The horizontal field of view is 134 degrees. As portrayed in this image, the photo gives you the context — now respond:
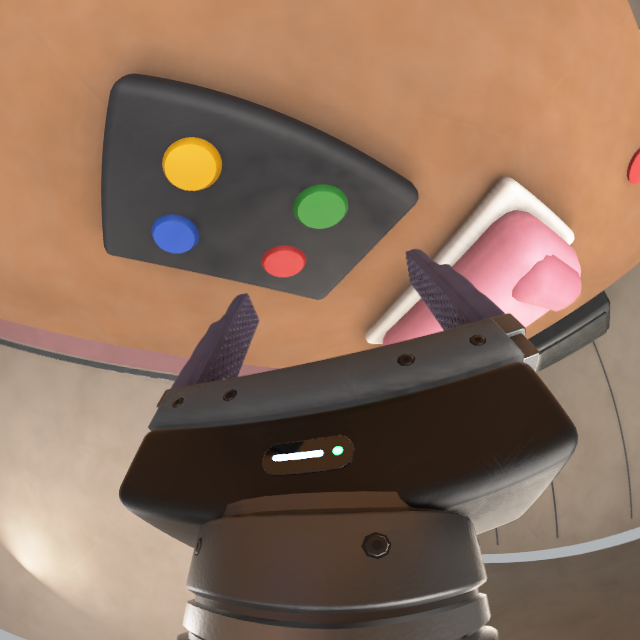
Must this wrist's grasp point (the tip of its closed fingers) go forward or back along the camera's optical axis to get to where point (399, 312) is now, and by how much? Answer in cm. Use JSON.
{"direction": "forward", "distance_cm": 13.9}

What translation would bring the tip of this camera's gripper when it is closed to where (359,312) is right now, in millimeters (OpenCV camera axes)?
(45, 13, 167)

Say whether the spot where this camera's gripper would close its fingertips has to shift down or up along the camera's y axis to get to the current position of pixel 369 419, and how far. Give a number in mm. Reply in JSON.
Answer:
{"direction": "down", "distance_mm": 43}

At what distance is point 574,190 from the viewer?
17.9 cm

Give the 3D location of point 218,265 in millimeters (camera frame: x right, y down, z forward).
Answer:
(-84, -45, 211)

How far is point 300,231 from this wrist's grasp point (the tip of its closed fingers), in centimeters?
4.8

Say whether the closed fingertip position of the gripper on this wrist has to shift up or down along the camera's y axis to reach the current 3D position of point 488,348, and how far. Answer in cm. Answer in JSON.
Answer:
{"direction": "down", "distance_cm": 3.0}

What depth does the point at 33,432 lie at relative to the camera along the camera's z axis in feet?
1.881

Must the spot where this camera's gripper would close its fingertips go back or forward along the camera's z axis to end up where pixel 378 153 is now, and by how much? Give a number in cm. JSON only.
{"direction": "back", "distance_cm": 2.0}

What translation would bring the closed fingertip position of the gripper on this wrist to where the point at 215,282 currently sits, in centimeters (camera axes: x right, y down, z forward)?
(-11.3, -1.6, 8.1)

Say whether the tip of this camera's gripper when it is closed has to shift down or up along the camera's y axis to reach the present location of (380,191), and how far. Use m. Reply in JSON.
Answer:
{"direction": "up", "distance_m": 0.064}

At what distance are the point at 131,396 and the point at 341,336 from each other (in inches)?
38.96

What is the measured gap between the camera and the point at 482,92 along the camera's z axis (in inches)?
4.56

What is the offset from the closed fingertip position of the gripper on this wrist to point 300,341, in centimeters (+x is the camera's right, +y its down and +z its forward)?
(-3.5, 5.4, 22.0)

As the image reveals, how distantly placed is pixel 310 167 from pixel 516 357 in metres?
0.148

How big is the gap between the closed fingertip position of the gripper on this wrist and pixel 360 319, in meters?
0.191

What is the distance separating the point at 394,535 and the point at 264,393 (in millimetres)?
51

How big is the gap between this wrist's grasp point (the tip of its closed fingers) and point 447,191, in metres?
0.133

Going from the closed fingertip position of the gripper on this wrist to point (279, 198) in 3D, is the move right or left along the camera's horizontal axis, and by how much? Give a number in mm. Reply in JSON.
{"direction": "left", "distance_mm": 32}

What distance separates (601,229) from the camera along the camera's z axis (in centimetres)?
22.6
